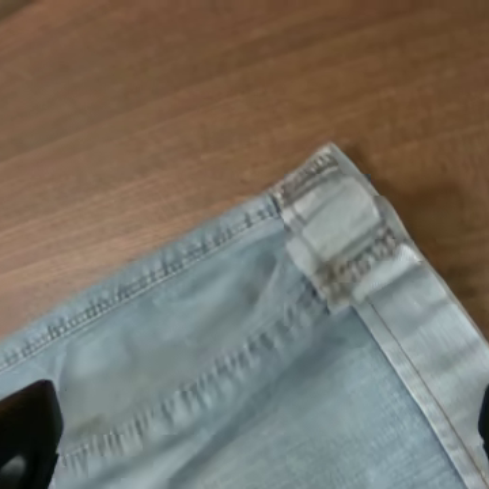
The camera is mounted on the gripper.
Straight-line range from the fingertips to the denim: 10.8 cm.
